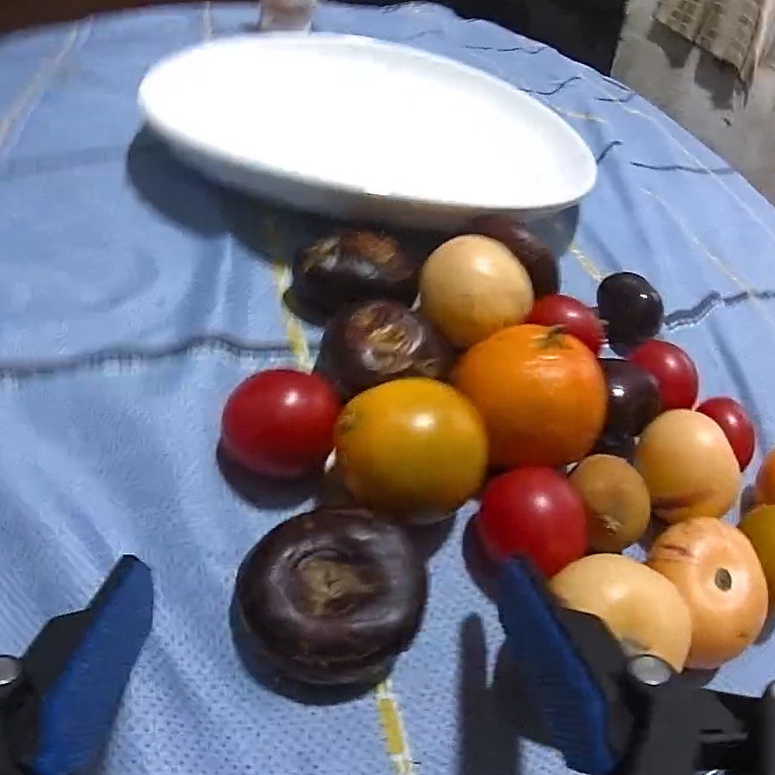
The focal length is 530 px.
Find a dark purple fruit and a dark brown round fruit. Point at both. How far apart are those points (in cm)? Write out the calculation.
Dark purple fruit: pixel (627, 302), depth ≈ 19.3 cm
Dark brown round fruit: pixel (333, 589), depth ≈ 10.9 cm
Offset in the image plane ≈ 15.1 cm
Depth offset = 19.3 - 10.9 = 8.4 cm
Total distance = √(offset in the image plane² + depth offset²) = √(15.1² + 8.4²) = 17.3 cm
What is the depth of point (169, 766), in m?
0.098
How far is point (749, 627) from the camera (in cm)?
10.3
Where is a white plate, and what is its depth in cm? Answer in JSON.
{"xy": [348, 126], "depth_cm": 28.0}
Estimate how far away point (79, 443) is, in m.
0.145
